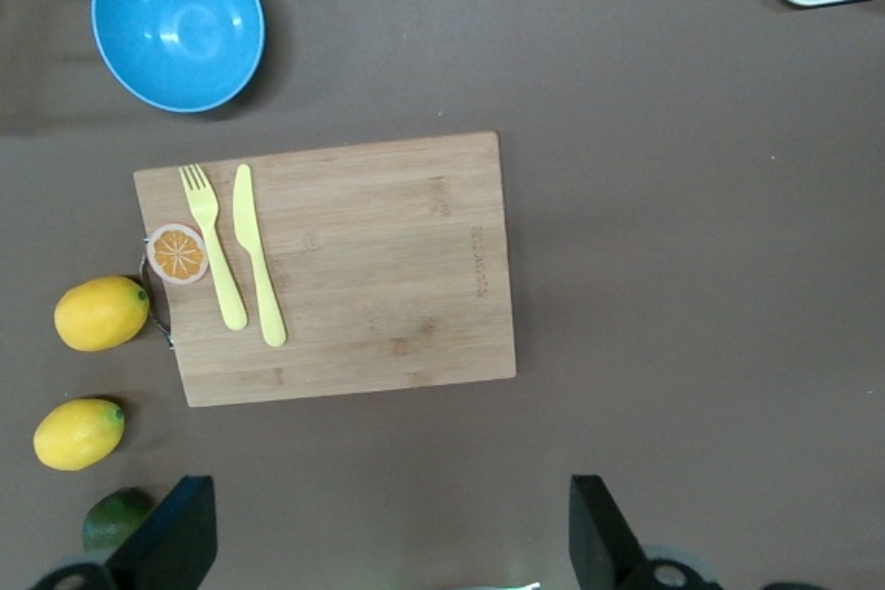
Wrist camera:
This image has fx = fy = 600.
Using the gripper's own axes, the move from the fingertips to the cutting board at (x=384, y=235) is 3.4 cm left, 5.2 cm up and 39.4 cm forward.
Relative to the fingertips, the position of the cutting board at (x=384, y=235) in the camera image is higher.
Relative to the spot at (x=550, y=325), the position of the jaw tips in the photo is lower.
